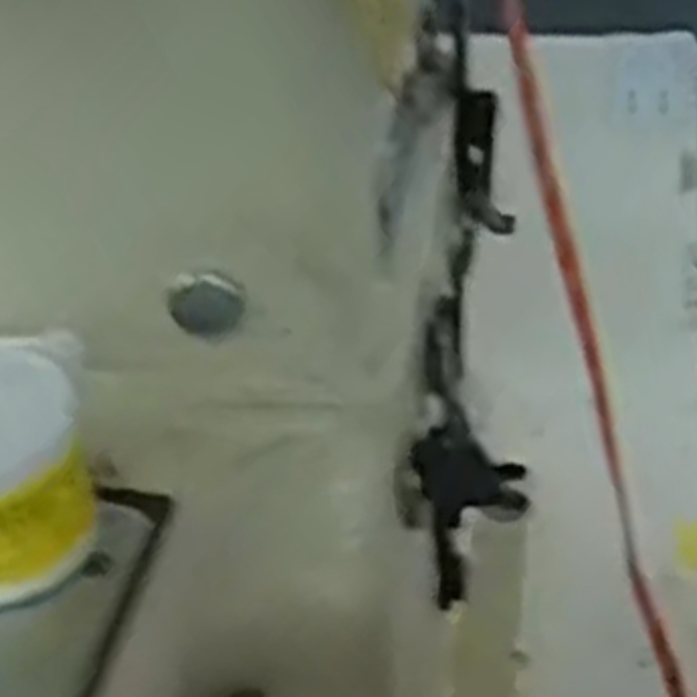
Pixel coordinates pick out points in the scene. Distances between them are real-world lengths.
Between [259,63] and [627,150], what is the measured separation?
0.393m

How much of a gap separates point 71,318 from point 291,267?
0.045 meters

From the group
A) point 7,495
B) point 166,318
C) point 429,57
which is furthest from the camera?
point 429,57

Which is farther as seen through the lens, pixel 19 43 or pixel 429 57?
pixel 429 57

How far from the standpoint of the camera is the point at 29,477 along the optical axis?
26.6 cm

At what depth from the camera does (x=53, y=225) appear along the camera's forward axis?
0.296m

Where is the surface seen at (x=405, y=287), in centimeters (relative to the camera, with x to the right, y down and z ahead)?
(1.2, -1.3, 33.9)

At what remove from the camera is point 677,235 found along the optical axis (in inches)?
23.75

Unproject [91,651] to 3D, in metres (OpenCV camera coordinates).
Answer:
(-0.043, 0.051, 0.266)

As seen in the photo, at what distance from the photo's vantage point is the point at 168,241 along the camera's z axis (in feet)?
0.972

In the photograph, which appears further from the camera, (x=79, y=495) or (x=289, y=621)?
(x=289, y=621)

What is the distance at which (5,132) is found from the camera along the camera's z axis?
28.7 centimetres

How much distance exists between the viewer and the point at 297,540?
1.029ft

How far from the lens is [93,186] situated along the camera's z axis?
29.2 centimetres

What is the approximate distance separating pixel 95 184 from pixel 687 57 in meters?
0.467

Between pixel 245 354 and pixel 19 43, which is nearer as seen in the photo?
pixel 19 43

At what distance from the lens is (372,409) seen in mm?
312

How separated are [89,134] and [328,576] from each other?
10.0cm

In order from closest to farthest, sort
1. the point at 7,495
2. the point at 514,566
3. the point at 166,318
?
the point at 7,495 < the point at 166,318 < the point at 514,566

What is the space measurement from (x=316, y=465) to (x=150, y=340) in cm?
4.1

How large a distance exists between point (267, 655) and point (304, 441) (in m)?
0.046

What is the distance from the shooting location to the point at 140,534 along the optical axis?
287mm

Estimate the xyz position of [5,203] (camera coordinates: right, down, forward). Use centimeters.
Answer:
(-6.4, -2.7, 29.5)
